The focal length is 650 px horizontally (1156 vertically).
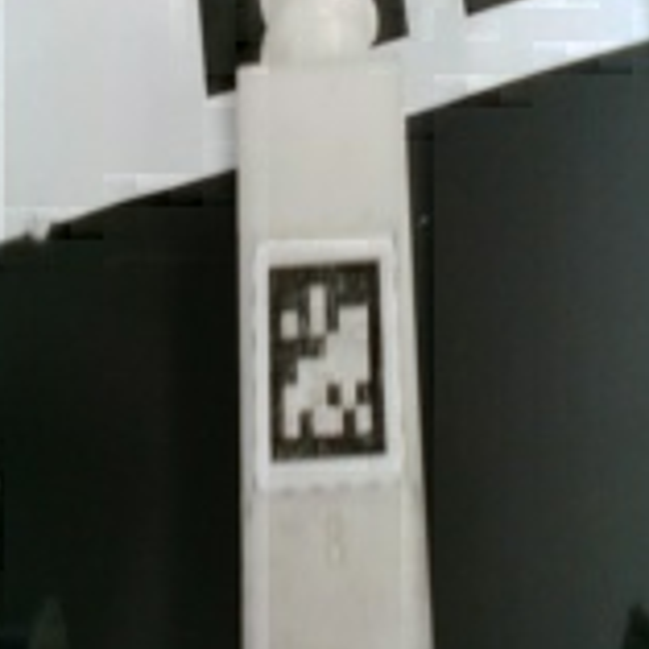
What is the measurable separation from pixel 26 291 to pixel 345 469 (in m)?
0.081

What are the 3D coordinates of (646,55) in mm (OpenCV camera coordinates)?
(73, -34, 150)

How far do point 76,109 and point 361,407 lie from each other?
0.274ft

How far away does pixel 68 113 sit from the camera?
0.151 metres

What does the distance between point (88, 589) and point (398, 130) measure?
0.272ft

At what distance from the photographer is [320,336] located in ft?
0.374

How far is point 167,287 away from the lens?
0.476 ft

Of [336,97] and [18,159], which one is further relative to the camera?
[18,159]

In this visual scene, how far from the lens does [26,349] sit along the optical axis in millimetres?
144

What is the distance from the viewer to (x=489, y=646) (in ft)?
0.435

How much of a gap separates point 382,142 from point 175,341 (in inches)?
2.11

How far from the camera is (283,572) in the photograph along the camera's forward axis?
4.24 inches

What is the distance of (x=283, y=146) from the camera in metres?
0.119

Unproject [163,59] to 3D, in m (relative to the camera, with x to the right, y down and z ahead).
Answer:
(-0.038, -0.035, 0.153)

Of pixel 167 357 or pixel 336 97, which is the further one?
pixel 167 357

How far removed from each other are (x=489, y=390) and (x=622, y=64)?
0.173ft

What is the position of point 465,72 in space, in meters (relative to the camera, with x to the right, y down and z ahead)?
(0.032, -0.032, 0.150)

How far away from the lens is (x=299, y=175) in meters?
0.119

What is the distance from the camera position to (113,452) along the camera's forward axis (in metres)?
0.140
